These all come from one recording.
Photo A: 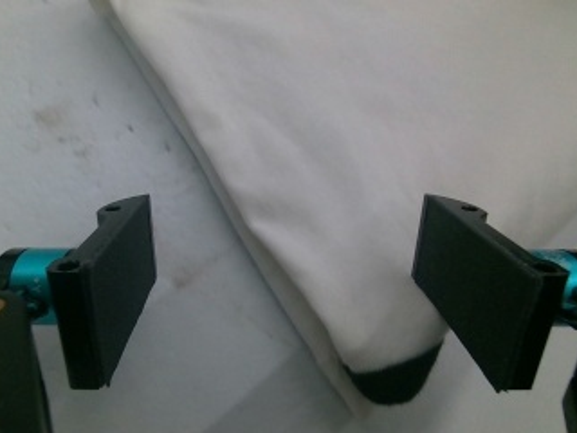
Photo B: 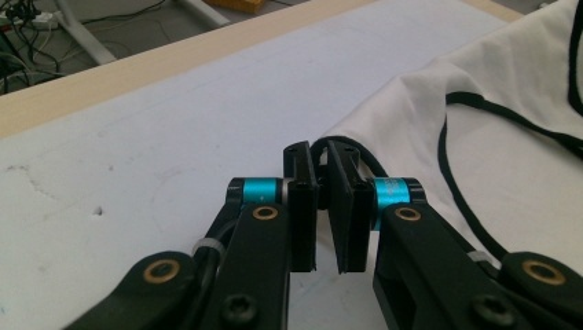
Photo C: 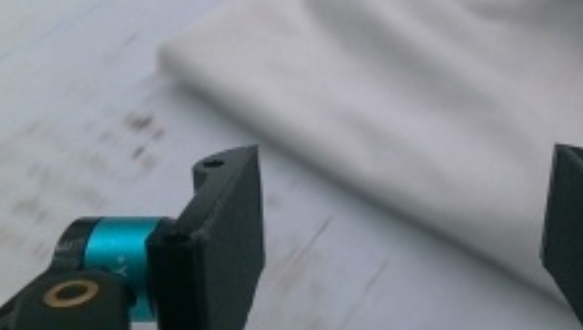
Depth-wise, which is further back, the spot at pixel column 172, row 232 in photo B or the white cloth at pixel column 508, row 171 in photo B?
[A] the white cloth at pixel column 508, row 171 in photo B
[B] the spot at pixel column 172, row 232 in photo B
[A]
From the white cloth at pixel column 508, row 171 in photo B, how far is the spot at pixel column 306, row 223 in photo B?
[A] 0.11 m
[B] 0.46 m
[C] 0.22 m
[C]
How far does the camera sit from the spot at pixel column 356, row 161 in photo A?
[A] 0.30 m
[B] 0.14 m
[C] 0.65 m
[B]
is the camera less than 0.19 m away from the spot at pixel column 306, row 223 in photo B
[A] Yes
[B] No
[A]
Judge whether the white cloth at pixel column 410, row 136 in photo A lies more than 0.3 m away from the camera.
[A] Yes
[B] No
[B]
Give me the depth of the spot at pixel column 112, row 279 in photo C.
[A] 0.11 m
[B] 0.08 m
[B]
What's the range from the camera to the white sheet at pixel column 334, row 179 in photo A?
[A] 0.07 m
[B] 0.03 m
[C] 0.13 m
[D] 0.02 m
[C]
